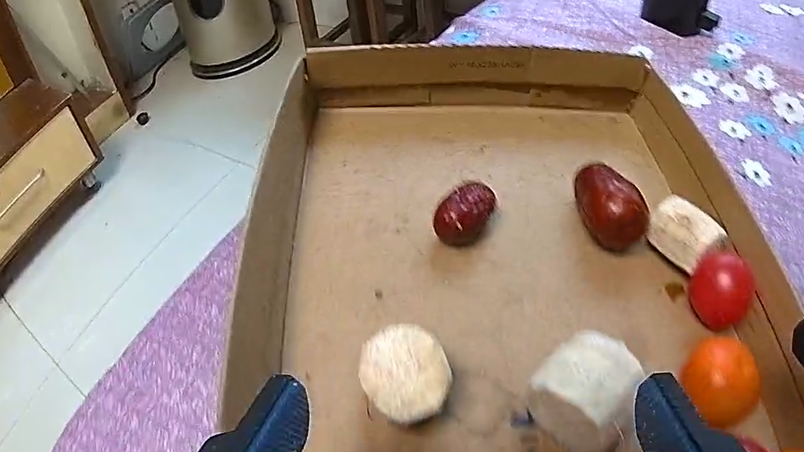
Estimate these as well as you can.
Is the larger red date at (611, 207) closest to the left or right edge of the photo?
Options: right | left
Answer: right
To centre the larger red date at (611, 207) in a zoomed-in view, which direction should the image itself be dragged, left or right?
Options: left | right
Answer: left
